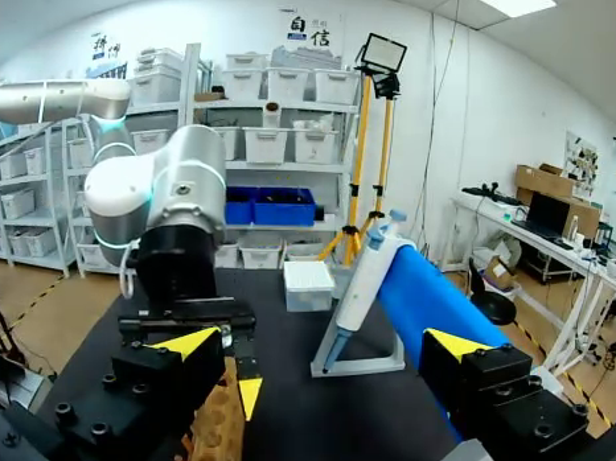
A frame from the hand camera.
[request] Measure the width of the white tip box from the image.
[reply] About 10.8 centimetres across.
[request] Tell me the distance between the camera and the wooden rack.
[reply] Roughly 19.5 centimetres.
[request] Work out how far the white tip box is from the camera's viewpoint.
[reply] About 60.6 centimetres.
[request] How far off is the wooden rack at (212,455) from the blue stand at (438,315)?
[reply] The distance is about 25.4 centimetres.
[request] I'd like to know the distance between the white tip box at (307,282) and the pipette at (360,289).
[reply] It's about 32.9 centimetres.
